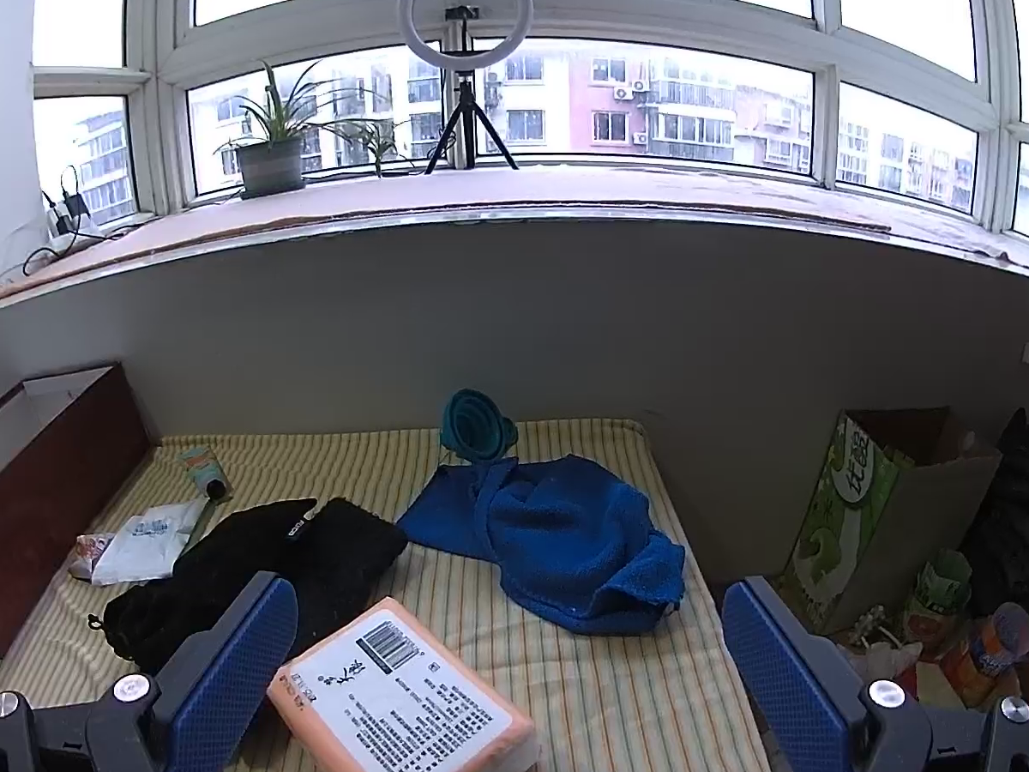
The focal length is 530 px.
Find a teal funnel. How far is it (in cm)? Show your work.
Location: (479, 419)
Endpoints: (444, 407), (508, 450)
Span in the image = sqrt((508 - 444)^2 + (450 - 407)^2) = 77 px
Real span: about 6.8 cm
Distance = focal length * real span / span in the image = 530 * 6.8 / 77 = 46.8 cm
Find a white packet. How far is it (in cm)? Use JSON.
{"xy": [149, 538], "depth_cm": 33.4}
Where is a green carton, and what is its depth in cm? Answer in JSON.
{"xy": [874, 508], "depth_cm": 43.8}
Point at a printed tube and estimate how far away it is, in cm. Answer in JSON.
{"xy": [205, 475], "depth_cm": 40.8}
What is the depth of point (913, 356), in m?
0.46
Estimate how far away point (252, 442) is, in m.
0.48
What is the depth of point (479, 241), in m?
0.40
